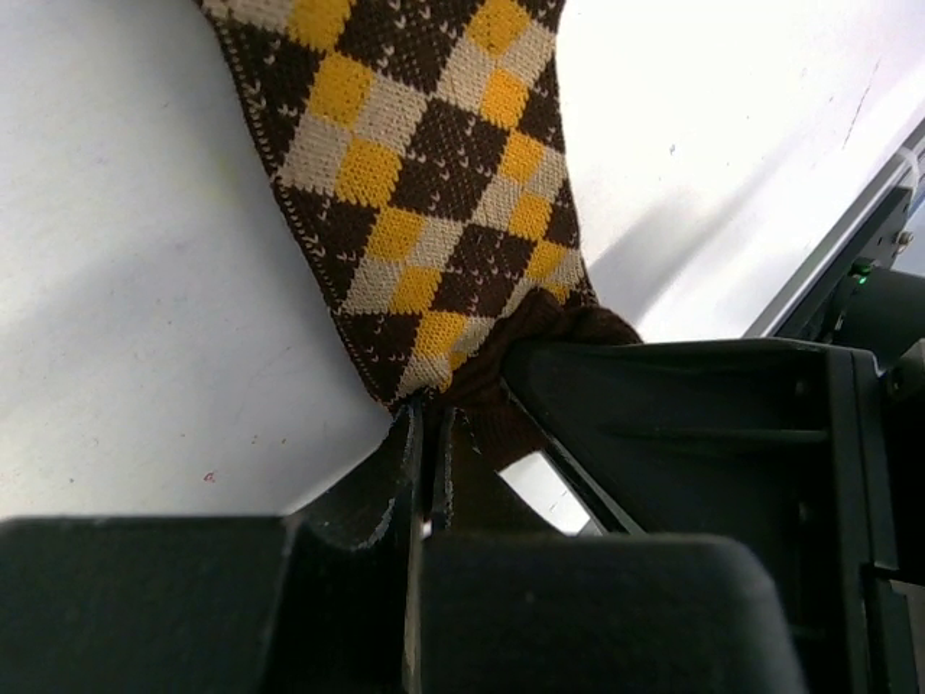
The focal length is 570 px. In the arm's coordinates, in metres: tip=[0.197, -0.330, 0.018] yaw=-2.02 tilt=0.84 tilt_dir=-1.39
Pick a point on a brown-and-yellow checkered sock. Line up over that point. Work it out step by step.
Brown-and-yellow checkered sock: at (402, 116)
Where the gripper would land: (413, 402)
Error right in the image ~ -0.010 m
Error up in the image ~ 0.074 m
Image right, in the arm's axes = (cos(yaw), sin(yaw)) = (cos(-2.02), sin(-2.02)) = (-0.434, -0.901)
Image up, in the arm's axes = (-sin(yaw), cos(yaw)) = (0.901, -0.434)
Move = error right * image right + error up * image up = -0.010 * (-0.434, -0.901) + 0.074 * (0.901, -0.434) = (0.071, -0.023) m
Goal = tip + move = (0.197, -0.330) + (0.071, -0.023) = (0.268, -0.353) m
Length of the move = sqrt(0.071**2 + (-0.023)**2) = 0.075 m
Already lined up (within 0.02 m)? 0.075 >= 0.02, so no
